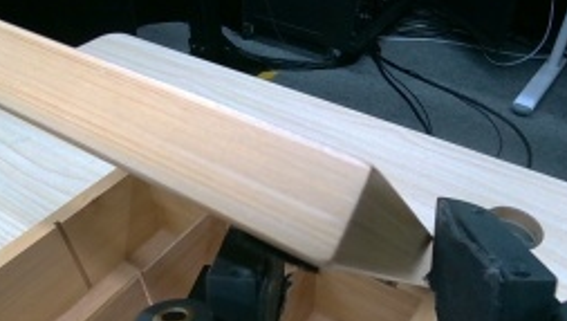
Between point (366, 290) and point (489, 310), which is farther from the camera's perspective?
point (366, 290)

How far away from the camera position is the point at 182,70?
1.950ft

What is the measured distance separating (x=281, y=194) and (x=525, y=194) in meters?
0.410

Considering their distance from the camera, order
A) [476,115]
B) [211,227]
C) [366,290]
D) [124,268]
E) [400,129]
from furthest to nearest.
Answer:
1. [476,115]
2. [400,129]
3. [124,268]
4. [211,227]
5. [366,290]

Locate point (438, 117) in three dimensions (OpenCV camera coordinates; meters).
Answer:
(0.525, -0.143, 1.637)

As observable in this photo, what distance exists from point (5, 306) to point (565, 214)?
0.416 metres

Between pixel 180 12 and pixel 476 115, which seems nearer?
pixel 476 115

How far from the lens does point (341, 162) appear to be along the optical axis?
0.066 meters

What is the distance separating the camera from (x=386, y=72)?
186.9cm

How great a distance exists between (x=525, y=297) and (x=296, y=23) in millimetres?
1895

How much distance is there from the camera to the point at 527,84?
1.795 metres

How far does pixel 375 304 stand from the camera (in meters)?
0.281

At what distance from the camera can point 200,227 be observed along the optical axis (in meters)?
0.296

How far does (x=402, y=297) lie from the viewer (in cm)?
26.3

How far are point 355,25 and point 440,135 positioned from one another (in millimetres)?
555

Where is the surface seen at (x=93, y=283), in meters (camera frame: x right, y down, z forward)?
(-0.130, 0.085, 0.338)

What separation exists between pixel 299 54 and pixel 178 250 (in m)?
1.740

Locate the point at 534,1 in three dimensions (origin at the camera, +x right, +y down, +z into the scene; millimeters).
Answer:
(1020, -645, 1964)

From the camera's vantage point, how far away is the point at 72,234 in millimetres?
308

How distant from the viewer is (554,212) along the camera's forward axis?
1.307 ft

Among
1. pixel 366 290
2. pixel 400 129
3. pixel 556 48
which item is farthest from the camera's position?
pixel 556 48

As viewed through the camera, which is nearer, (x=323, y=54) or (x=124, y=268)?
(x=124, y=268)

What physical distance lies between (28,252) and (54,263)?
0.074ft
